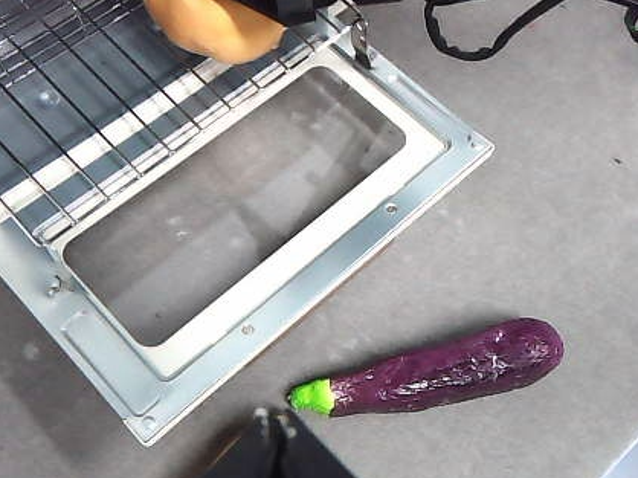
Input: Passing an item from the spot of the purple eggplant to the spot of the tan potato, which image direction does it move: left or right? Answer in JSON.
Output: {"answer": "left"}
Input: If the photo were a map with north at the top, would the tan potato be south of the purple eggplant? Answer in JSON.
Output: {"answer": "no"}
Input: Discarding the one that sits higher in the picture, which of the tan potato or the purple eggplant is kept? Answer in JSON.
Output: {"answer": "the purple eggplant"}
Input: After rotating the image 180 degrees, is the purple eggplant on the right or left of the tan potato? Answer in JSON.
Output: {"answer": "left"}
